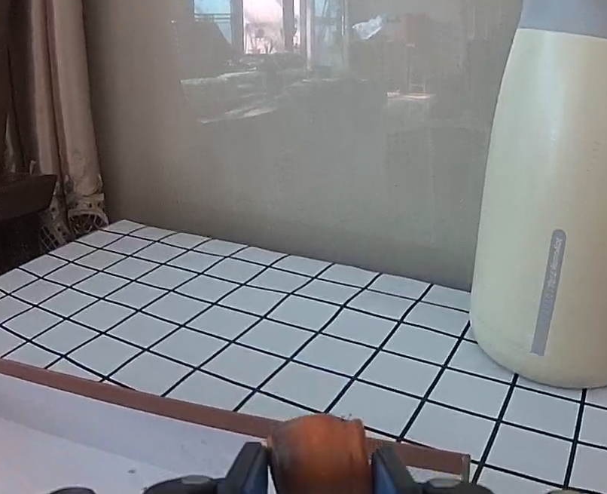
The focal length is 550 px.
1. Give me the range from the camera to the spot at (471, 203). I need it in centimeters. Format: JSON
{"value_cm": 47.2}
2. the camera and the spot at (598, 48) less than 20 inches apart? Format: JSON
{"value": true}
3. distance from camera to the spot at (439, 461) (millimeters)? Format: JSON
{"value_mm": 216}
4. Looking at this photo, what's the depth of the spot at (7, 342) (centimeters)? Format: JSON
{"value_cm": 39.5}
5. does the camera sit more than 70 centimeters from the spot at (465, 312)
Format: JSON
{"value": false}
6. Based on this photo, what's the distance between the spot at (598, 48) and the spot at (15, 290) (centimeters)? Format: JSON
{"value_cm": 50.5}
